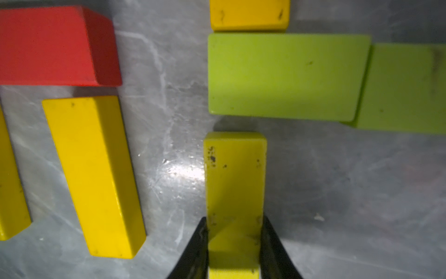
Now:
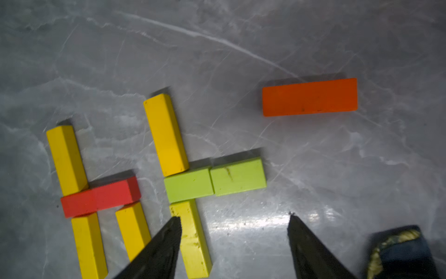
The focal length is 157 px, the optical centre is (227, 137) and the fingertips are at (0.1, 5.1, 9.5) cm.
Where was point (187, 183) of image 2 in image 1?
[286, 66]
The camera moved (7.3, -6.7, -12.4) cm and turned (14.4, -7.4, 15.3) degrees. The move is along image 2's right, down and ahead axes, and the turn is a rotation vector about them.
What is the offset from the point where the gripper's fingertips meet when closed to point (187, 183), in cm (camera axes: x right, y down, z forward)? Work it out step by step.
Same point in image 1: (286, 66)
Lens distortion: small
Corrected for the turn = (286, 66) rotated by (-14.4, 7.4, -15.3) degrees = (288, 92)
Shift in x = 288 - 187 = 101 px
Pixels from centre = 288 - 227 = 61 px
Depth = (focal length * move right - pixels from centre * move ahead) / shift = (157 * 7.3 - 61 * (-12.4)) / 101 = (1146.1 - (-756.4)) / 101 = 1902.5 / 101 = 18.8 cm
Right of the camera ~ -4.8 cm
Down from the camera ~ 5.2 cm
Offset = (right, down, depth) - fingertips = (-4.8, 5.2, 18.8) - (0.1, 5.1, 9.5) = (-4.9, 0.1, 9.3) cm
Would the fingertips close on that exact spot? no
